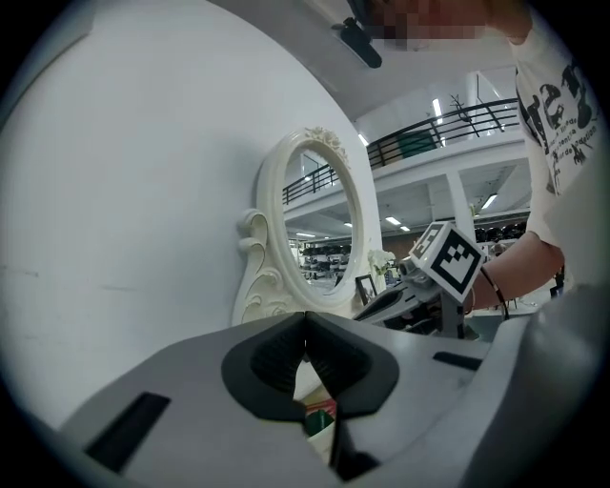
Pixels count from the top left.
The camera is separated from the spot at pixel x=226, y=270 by 30.4cm.
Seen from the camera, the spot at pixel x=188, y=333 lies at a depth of 22.7cm.
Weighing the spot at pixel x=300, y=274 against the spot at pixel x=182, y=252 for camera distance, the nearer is the spot at pixel x=182, y=252.
